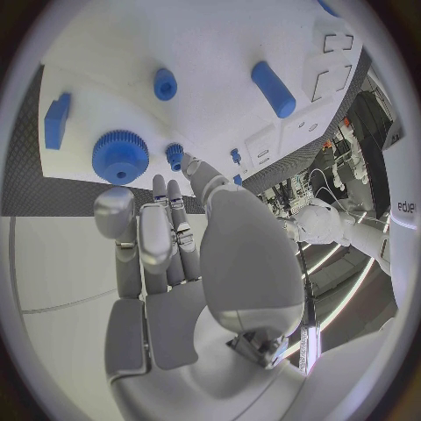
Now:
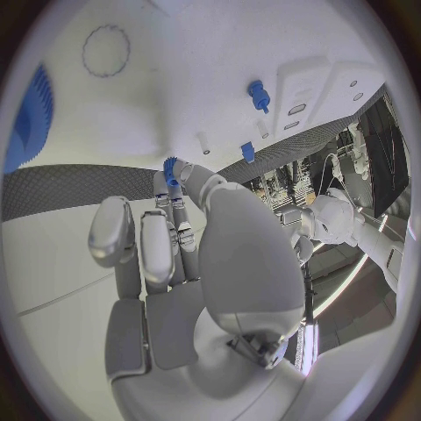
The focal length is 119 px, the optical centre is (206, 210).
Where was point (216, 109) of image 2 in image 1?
[214, 164]
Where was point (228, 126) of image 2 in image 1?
[222, 169]
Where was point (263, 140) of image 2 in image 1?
[248, 172]
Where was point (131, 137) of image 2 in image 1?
[172, 178]
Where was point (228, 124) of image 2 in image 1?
[222, 168]
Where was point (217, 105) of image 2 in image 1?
[215, 162]
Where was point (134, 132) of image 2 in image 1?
[174, 176]
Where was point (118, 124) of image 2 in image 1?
[168, 173]
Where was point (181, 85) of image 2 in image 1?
[198, 158]
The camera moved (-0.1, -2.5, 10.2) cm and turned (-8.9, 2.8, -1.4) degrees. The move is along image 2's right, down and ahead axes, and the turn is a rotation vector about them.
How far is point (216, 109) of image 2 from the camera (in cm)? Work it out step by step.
Same point in image 1: (214, 164)
Lens distortion: too large to triangulate
Estimated depth ≈ 9.2 cm
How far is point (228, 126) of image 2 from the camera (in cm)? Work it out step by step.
Same point in image 1: (222, 169)
Lens distortion: too large to triangulate
Estimated depth ≈ 12.3 cm
